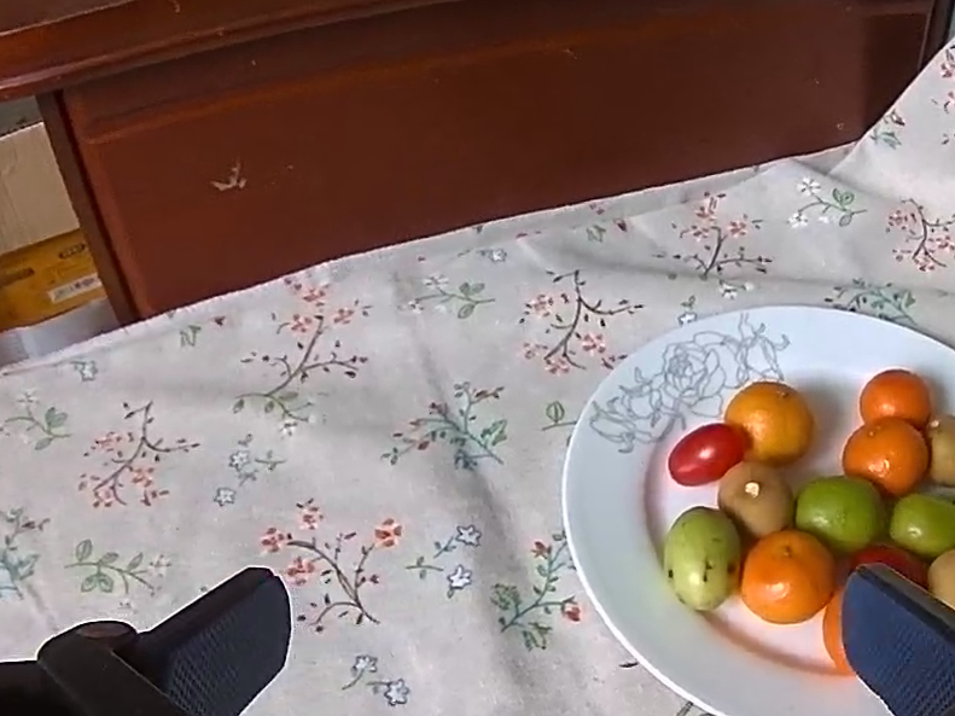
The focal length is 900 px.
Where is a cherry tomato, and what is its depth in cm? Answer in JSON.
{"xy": [703, 454], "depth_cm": 32.0}
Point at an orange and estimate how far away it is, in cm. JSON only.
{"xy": [791, 569], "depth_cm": 27.8}
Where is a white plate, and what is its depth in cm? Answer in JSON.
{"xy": [750, 673], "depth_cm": 27.1}
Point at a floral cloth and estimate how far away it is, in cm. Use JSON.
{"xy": [361, 428], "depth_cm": 35.6}
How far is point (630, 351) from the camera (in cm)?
38.7
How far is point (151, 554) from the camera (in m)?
0.313
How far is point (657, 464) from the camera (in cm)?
33.8
